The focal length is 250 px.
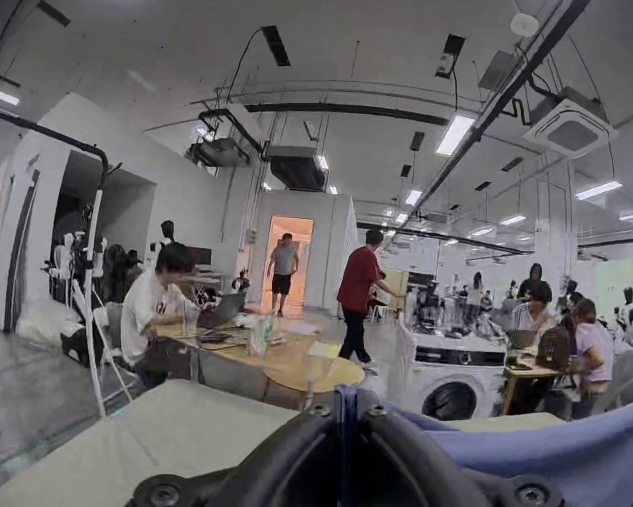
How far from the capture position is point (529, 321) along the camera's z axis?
1.708 meters

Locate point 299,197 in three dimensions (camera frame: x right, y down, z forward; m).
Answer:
(-0.451, -1.437, 6.435)

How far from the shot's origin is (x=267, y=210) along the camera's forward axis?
6.447 metres

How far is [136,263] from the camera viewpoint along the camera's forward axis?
3.440 metres

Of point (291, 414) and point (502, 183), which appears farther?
point (502, 183)

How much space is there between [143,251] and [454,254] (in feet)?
26.280

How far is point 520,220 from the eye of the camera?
5.760 metres

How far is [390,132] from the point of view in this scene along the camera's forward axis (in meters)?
6.257

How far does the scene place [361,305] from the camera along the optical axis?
2.889m

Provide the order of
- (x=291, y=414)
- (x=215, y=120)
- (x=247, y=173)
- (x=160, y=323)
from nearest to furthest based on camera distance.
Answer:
(x=291, y=414)
(x=160, y=323)
(x=215, y=120)
(x=247, y=173)

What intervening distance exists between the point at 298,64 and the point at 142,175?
3.686m

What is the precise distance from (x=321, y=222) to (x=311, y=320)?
242.4 cm

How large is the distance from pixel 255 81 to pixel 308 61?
1.418 m

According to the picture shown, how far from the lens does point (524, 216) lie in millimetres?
5634

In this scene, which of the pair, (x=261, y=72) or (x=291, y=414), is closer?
(x=291, y=414)

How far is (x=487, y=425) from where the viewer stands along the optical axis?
77.8 centimetres

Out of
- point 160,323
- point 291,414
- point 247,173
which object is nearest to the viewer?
point 291,414

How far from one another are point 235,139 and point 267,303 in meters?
3.967

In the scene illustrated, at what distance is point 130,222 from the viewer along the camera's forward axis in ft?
12.919

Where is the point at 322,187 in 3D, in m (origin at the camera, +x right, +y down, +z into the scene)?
(0.144, -1.671, 6.325)

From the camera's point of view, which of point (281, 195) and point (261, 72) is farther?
point (281, 195)

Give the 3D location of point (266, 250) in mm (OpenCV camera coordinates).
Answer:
(-1260, -96, 6377)

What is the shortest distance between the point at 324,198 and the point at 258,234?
1.876 meters
